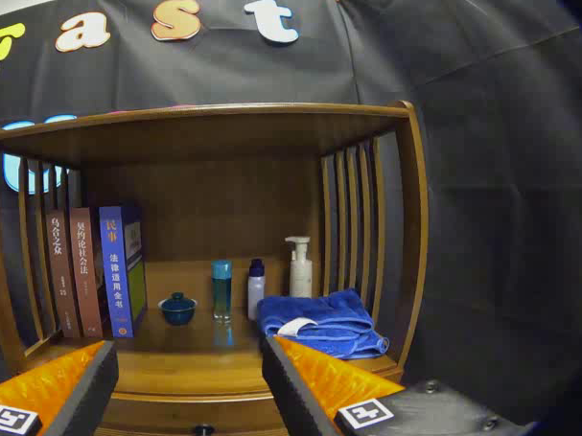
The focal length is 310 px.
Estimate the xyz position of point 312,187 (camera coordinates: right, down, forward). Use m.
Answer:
(0.049, -0.077, 0.702)

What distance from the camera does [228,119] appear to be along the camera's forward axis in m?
0.347

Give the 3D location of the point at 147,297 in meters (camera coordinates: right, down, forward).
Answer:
(-0.304, 0.205, 0.614)

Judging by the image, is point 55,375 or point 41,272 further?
point 41,272

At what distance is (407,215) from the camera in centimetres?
40.3

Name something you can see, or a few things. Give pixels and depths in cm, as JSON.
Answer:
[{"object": "drawer", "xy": [190, 415], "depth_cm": 29.3}, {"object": "folded blue towel", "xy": [324, 325], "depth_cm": 42.8}, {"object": "countertop", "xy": [180, 362], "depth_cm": 39.6}, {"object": "small bowl", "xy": [177, 308], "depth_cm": 52.6}]

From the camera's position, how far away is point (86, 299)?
42.9 centimetres

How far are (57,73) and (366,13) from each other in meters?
1.251

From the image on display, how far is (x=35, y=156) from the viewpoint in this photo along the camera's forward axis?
35.9 cm

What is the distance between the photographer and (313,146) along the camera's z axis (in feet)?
1.848

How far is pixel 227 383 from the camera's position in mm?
350

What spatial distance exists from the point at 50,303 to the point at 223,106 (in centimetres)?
44.6

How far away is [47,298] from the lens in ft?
1.253

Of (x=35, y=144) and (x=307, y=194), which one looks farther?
(x=307, y=194)

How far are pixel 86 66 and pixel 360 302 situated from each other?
1119mm

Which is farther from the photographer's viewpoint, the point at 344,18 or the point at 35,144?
the point at 344,18

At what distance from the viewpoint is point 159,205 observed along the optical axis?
0.624 metres

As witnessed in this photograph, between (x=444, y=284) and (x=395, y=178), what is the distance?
417 mm
